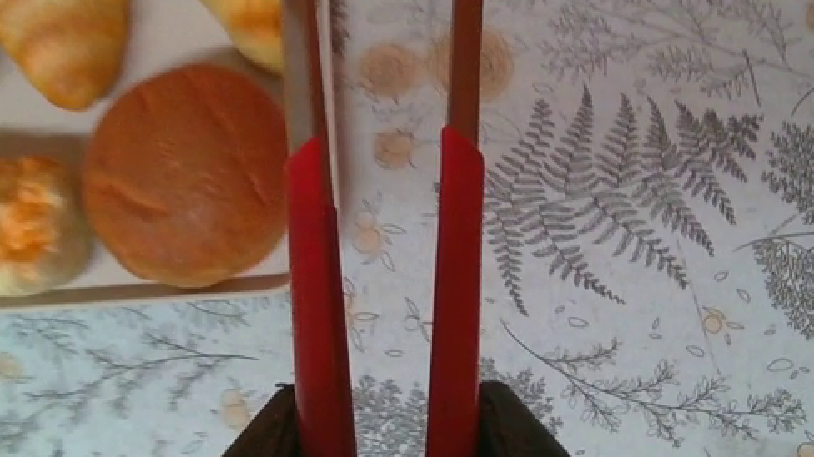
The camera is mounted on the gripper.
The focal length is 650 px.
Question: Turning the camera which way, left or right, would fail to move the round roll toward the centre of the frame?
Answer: Right.

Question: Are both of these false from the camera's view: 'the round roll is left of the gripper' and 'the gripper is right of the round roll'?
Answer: No.

